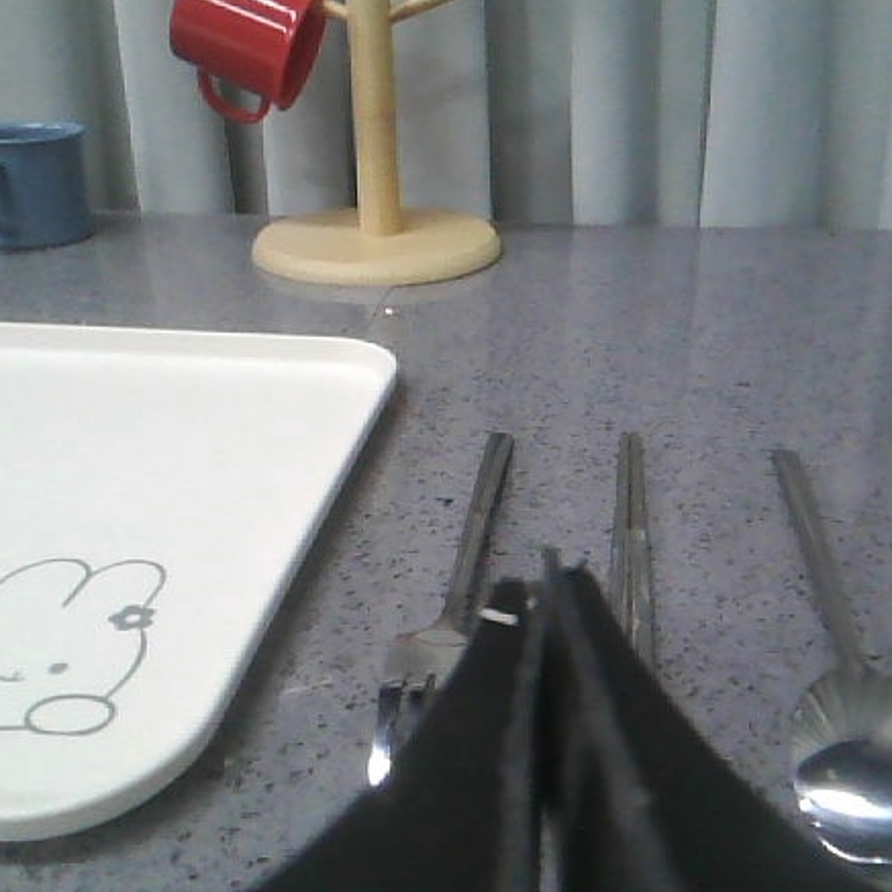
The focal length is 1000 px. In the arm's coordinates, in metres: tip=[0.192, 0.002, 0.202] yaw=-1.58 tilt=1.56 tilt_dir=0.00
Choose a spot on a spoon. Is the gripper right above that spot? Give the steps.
Spoon: at (850, 699)
Where the gripper would land: below the image
Offset right in the image ≈ 0.070 m
Offset up in the image ≈ 0.107 m
Image right, in the arm's axes = (cos(yaw), sin(yaw)) = (cos(-1.58), sin(-1.58)) = (-0.009, -1.000)
Image up, in the arm's axes = (-sin(yaw), cos(yaw)) = (1.000, -0.009)
Move = offset right * image right + offset up * image up = 0.070 * (-0.009, -1.000) + 0.107 * (1.000, -0.009) = (0.106, -0.071) m
Goal = tip + move = (0.192, 0.002) + (0.106, -0.071) = (0.298, -0.069) m
Distance to move = sqrt(0.106^2 + (-0.071)^2) = 0.128 m
Lined up (within 0.02 m)? 0.128 >= 0.02, so no
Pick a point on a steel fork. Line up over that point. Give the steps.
Steel fork: at (454, 588)
Where the gripper would land: below the image
Offset right in the image ≈ -0.030 m
Offset up in the image ≈ 0.145 m
Image right, in the arm's axes = (cos(yaw), sin(yaw)) = (cos(-1.58), sin(-1.58)) = (-0.009, -1.000)
Image up, in the arm's axes = (-sin(yaw), cos(yaw)) = (1.000, -0.009)
Move = offset right * image right + offset up * image up = -0.030 * (-0.009, -1.000) + 0.145 * (1.000, -0.009) = (0.145, 0.029) m
Goal = tip + move = (0.192, 0.002) + (0.145, 0.029) = (0.337, 0.031) m
Distance to move = sqrt(0.145^2 + 0.029^2) = 0.148 m
Lined up to begin with (within 0.02 m)? 0.148 >= 0.02, so no
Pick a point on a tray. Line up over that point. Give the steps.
Tray: at (107, 505)
Where the gripper would land: below the image
Offset right in the image ≈ -0.148 m
Offset up in the image ≈ 0.195 m
Image right, in the arm's axes = (cos(yaw), sin(yaw)) = (cos(-1.58), sin(-1.58)) = (-0.009, -1.000)
Image up, in the arm's axes = (-sin(yaw), cos(yaw)) = (1.000, -0.009)
Move = offset right * image right + offset up * image up = -0.148 * (-0.009, -1.000) + 0.195 * (1.000, -0.009) = (0.196, 0.146) m
Goal = tip + move = (0.192, 0.002) + (0.196, 0.146) = (0.388, 0.148) m
Distance to move = sqrt(0.196^2 + 0.146^2) = 0.244 m
Lined up to begin with (within 0.02 m)? 0.244 >= 0.02, so no
